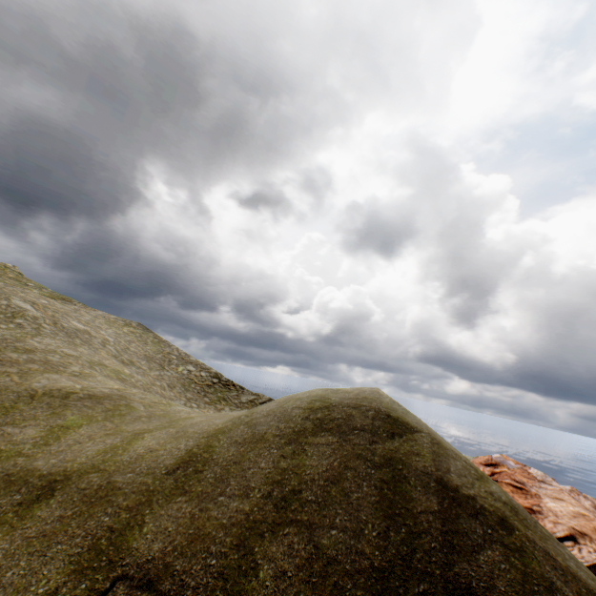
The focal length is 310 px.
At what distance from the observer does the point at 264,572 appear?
6398 millimetres

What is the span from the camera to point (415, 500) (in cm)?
810

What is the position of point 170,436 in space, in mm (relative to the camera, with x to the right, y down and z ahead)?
(-4640, 5059, 11065)

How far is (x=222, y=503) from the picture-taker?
26.0 ft

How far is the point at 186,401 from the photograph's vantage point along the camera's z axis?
30143mm

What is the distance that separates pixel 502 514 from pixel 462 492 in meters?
1.06

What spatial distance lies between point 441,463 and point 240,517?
6.28m

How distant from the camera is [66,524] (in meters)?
7.35

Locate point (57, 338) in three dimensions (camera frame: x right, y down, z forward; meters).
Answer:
(-18.18, 3.12, 23.04)

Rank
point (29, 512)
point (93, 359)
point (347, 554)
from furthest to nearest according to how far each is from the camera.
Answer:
point (93, 359)
point (29, 512)
point (347, 554)

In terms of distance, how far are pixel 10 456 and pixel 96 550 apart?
573cm

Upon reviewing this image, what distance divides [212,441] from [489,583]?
813 centimetres

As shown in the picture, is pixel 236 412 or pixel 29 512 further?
pixel 236 412

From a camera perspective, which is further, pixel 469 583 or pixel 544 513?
pixel 544 513

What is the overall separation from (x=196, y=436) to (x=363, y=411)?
241 inches

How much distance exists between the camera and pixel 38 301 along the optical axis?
91.5 feet

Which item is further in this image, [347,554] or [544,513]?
[544,513]

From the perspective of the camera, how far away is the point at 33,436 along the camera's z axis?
36.0ft

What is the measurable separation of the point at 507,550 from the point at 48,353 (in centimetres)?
2413

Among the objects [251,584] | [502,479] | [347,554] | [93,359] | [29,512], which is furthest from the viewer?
[93,359]

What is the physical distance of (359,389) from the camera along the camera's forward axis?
13.9 meters

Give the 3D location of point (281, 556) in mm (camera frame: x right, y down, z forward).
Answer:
(-358, 5693, 6695)

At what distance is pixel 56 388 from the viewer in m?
14.6
